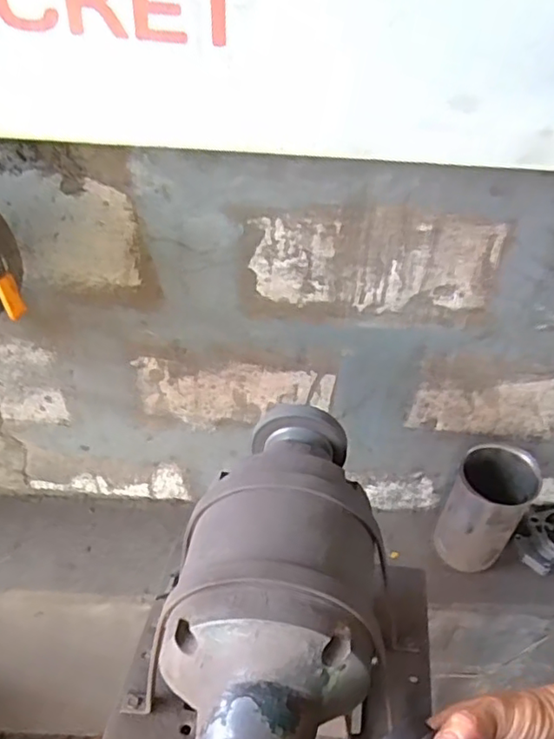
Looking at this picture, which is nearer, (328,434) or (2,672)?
(328,434)

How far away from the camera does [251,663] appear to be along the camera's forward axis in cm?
38.0

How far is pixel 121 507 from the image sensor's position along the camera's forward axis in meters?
1.055

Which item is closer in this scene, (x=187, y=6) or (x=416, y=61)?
(x=187, y=6)

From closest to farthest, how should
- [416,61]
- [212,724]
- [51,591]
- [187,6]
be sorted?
1. [212,724]
2. [187,6]
3. [416,61]
4. [51,591]

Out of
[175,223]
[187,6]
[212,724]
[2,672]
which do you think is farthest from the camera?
[2,672]

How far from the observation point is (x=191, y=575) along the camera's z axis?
440 millimetres

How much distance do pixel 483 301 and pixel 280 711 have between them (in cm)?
62.9

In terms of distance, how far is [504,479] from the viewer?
3.038ft

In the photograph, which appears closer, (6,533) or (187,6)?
(187,6)

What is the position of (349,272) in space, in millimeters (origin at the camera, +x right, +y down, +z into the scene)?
(99, -126, 822)

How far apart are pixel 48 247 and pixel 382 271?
0.428 m

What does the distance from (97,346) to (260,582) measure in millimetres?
580

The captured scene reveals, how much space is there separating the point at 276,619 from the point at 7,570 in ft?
2.418

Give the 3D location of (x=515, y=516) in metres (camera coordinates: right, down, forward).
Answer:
(0.361, 0.222, 0.862)

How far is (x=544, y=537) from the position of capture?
97.6cm

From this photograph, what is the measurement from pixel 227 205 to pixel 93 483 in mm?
545

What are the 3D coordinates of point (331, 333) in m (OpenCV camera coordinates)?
(0.079, -0.049, 0.868)

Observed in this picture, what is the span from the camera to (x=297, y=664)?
0.381 meters

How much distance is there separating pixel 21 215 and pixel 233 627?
2.000ft

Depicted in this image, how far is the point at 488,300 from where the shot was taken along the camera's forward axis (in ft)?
2.725

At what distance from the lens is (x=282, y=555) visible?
0.421 m

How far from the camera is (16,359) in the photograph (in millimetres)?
919
